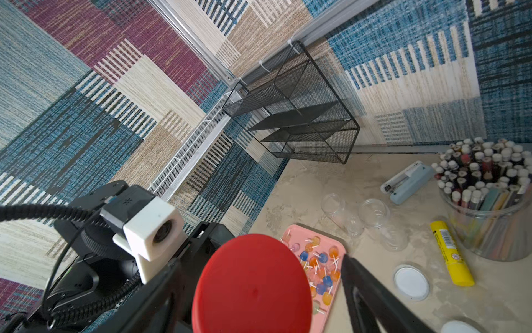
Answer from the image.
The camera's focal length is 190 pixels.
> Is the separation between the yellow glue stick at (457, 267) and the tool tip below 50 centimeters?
yes
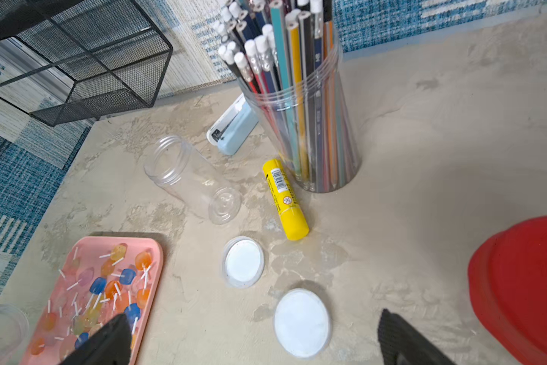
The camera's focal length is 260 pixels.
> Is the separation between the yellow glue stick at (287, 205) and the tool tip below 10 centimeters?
no
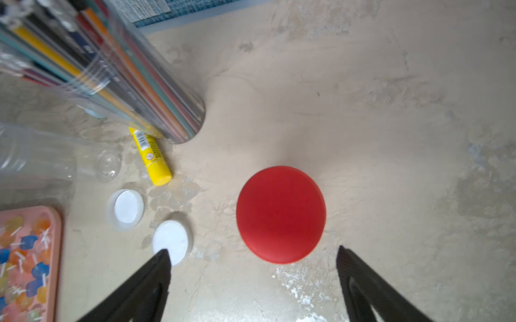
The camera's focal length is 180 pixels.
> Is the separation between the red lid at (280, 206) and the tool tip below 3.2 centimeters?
no
